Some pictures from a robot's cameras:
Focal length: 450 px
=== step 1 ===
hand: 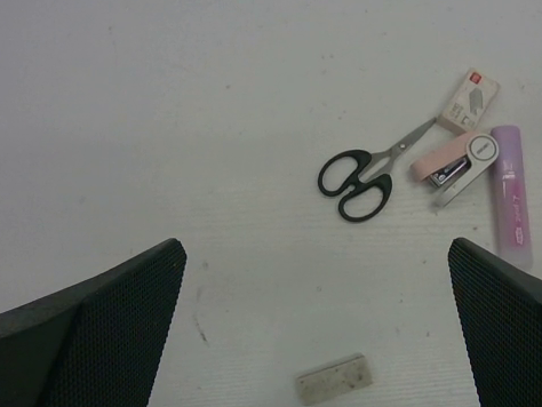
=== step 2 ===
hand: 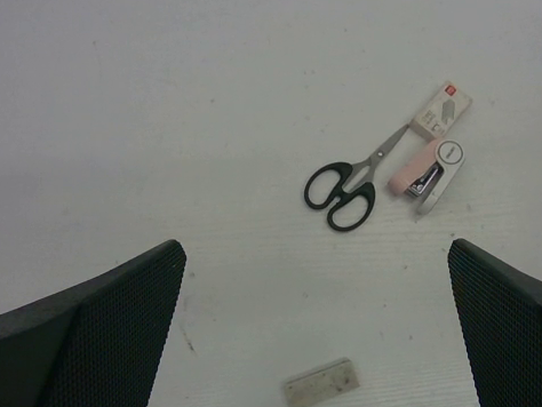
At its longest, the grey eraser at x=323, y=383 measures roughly six centimetres.
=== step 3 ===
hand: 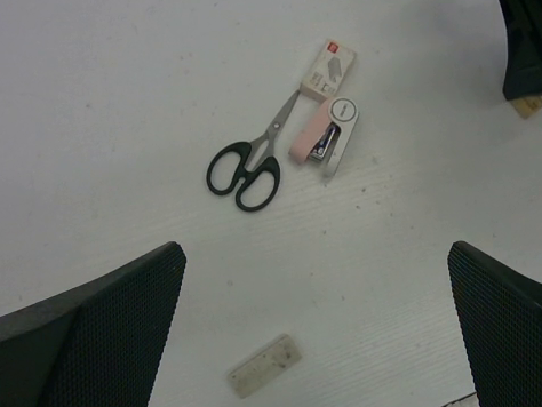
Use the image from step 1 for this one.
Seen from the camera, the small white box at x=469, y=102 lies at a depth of thirty-seven centimetres.
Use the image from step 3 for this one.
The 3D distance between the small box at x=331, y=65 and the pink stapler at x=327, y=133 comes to six centimetres.
